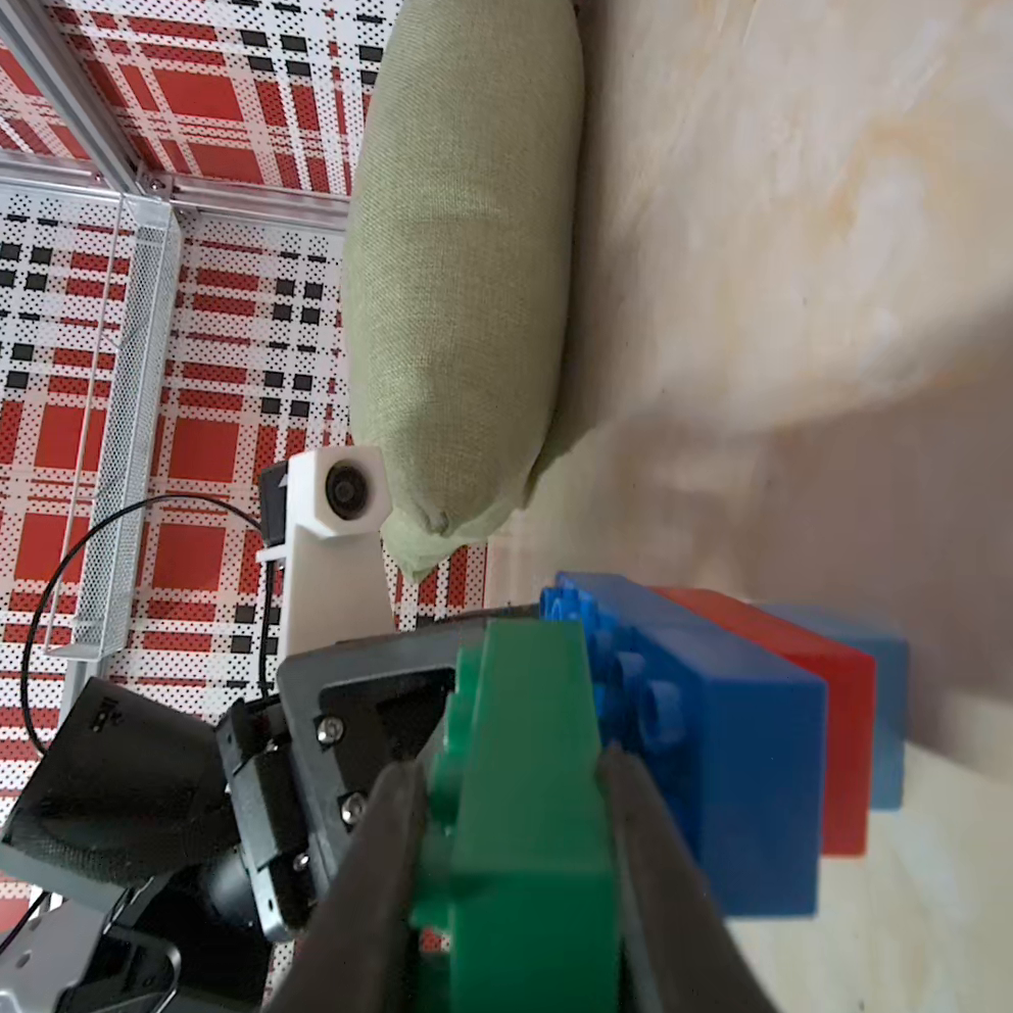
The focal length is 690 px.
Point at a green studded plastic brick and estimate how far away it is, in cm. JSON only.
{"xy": [515, 880], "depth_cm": 7.4}
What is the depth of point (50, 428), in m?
0.774
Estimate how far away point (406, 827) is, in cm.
7.8
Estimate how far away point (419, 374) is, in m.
0.334
